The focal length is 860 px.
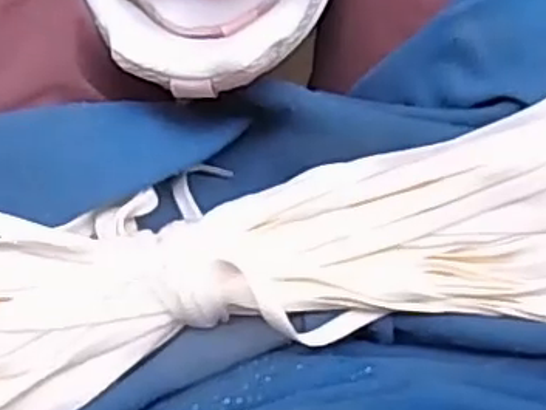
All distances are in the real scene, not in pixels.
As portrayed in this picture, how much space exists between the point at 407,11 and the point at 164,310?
0.147m

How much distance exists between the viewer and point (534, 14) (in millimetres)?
319

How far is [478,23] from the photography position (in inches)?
12.67

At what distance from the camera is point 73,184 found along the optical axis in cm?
33.5

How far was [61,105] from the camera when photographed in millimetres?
335

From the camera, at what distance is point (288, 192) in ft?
1.099

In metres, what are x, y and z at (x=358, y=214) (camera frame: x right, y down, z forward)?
(0.033, 0.004, 0.329)

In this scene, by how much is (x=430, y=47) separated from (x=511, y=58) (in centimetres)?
3.0

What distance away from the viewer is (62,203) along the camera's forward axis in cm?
33.3

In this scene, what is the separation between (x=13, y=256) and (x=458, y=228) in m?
0.167

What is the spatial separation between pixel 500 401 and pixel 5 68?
0.220m

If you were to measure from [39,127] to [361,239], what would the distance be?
12.8 centimetres

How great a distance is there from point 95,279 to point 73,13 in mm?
99

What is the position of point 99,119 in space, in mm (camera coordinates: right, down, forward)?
(-67, -33, 342)

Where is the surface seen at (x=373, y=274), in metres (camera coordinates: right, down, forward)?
(0.039, 0.027, 0.331)

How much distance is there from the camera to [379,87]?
346 mm

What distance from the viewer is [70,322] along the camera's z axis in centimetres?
32.1

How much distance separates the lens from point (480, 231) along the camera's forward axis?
1.079 feet
